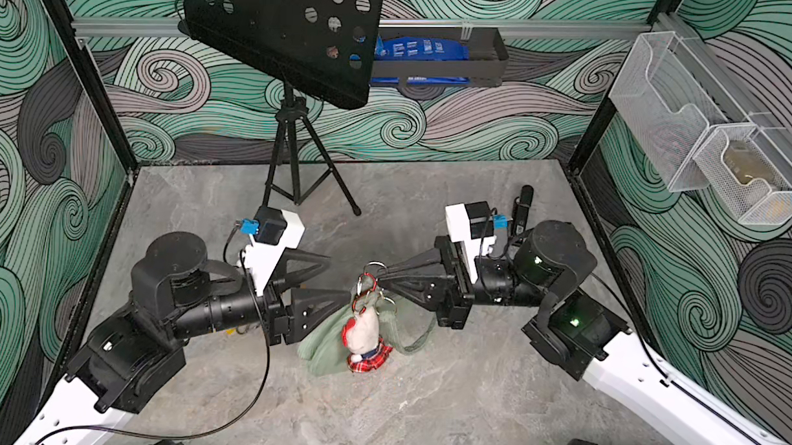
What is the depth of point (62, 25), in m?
0.95
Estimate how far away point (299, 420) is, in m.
0.83
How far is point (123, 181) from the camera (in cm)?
125.5
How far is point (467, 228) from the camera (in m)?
0.50
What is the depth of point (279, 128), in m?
0.93
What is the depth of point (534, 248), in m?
0.49
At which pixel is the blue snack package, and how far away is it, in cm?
(400, 48), 93.7 cm
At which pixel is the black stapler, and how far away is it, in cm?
(523, 203), 110.4 cm
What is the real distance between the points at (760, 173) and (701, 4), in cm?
37.3
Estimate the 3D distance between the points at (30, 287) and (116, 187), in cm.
39.7
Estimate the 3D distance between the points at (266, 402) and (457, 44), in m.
0.79
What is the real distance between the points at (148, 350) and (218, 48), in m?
0.55
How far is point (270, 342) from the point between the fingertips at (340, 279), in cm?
11.2
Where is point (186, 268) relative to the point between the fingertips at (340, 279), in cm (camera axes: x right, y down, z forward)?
-14.5, -3.3, -13.1
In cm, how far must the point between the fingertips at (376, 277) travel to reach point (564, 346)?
21.8
